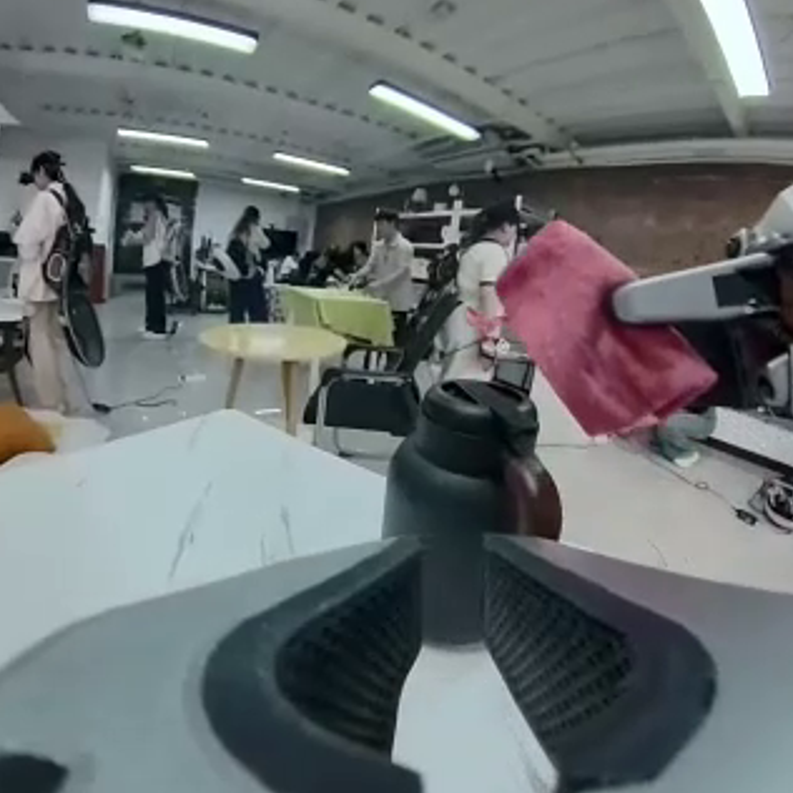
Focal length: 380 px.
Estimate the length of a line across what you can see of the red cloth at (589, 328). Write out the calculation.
True size ~ 14.7 cm
Edge pixels: (526, 250), (662, 417)
Size in the image = sqrt((662 - 526)**2 + (417 - 250)**2) = 215 px
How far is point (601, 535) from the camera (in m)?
1.708
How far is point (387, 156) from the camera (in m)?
5.015
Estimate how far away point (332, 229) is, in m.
5.215
